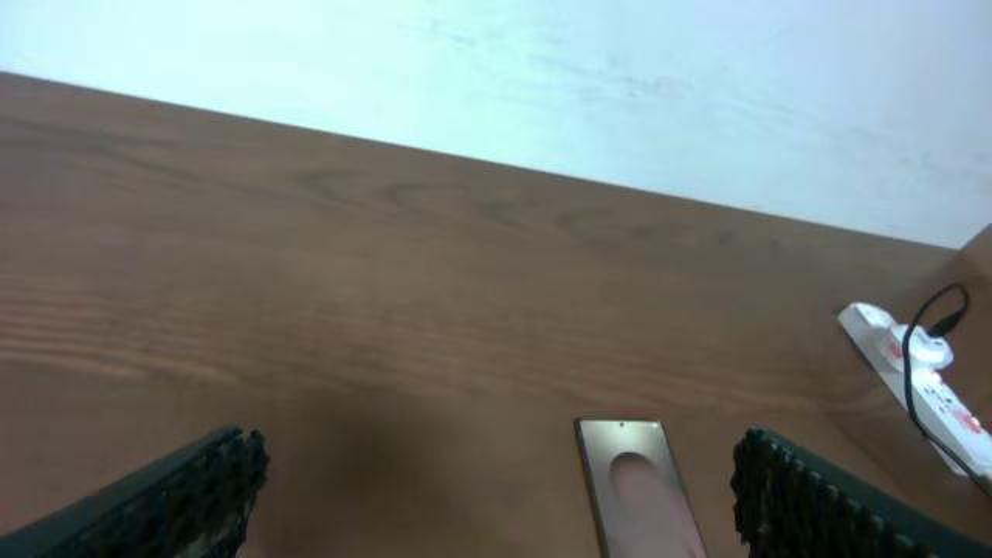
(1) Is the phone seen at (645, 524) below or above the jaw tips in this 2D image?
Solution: The phone seen at (645, 524) appears below the jaw tips in the 2D image.
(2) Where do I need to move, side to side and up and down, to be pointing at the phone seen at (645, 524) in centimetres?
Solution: Move 10.5 cm to the right and 24.6 cm down to align with the phone seen at (645, 524).
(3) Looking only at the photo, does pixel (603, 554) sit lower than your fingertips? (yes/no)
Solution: Yes.
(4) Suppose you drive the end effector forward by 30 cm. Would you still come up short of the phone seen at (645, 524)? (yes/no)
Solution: no
